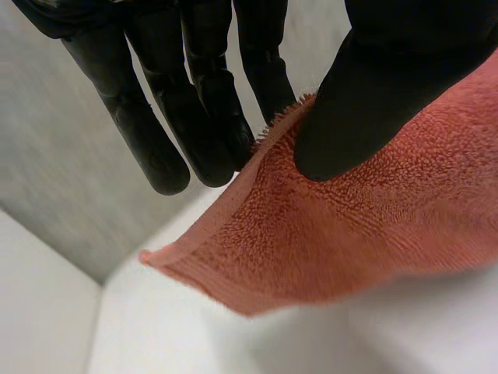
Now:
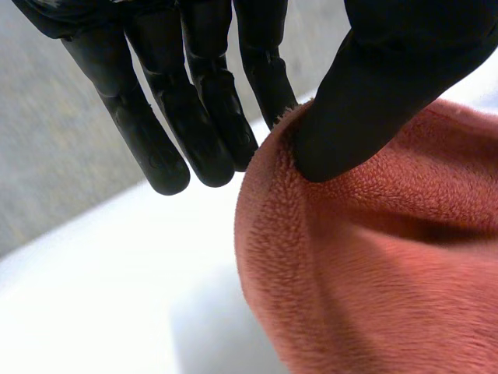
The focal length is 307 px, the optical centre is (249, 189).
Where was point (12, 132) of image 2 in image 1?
[93, 152]
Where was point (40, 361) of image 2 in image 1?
[178, 334]
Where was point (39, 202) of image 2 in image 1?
[127, 210]
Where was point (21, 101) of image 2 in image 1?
[95, 123]
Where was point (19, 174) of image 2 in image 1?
[106, 189]
